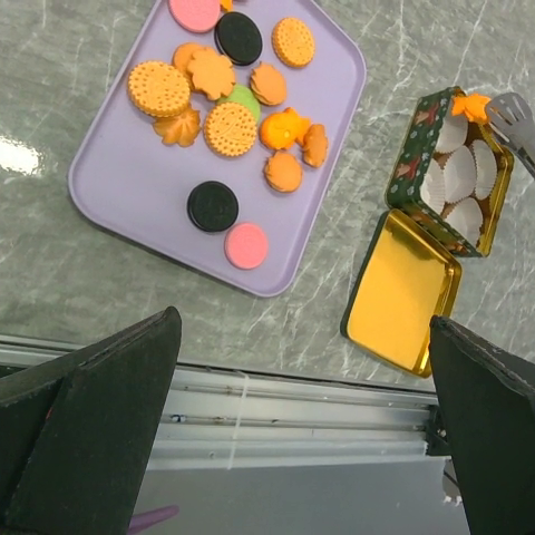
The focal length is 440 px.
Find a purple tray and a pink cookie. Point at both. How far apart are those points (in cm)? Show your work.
Purple tray: pixel (133, 183), depth ≈ 36.0 cm
Pink cookie: pixel (196, 16), depth ≈ 38.1 cm
Gap in the image plane ≈ 15.9 cm
Depth gap = 38.1 - 36.0 = 2.1 cm
Straight-line distance = √(gap in the image plane² + depth gap²) = √(15.9² + 2.1²) = 16.0 cm
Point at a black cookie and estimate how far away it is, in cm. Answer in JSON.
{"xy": [239, 39], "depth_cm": 40.0}
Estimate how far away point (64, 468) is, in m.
0.083
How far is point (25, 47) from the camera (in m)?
0.313
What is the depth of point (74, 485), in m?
0.087
